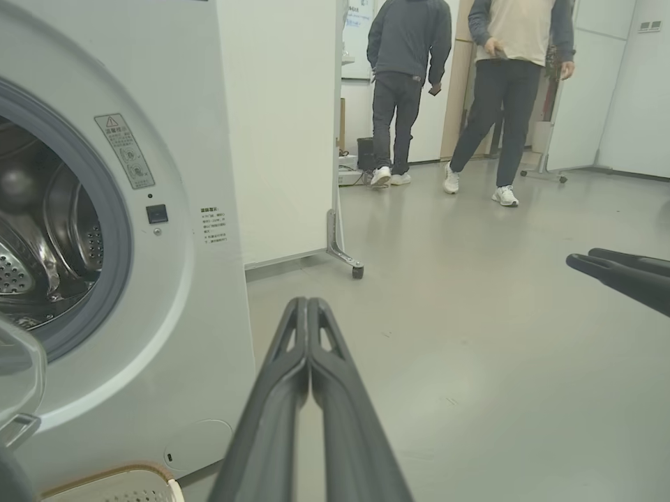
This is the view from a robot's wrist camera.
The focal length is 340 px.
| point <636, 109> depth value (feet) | 11.5 |
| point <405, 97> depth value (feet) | 8.4 |
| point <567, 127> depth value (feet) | 11.6 |
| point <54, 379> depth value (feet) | 1.3 |
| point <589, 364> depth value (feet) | 3.0 |
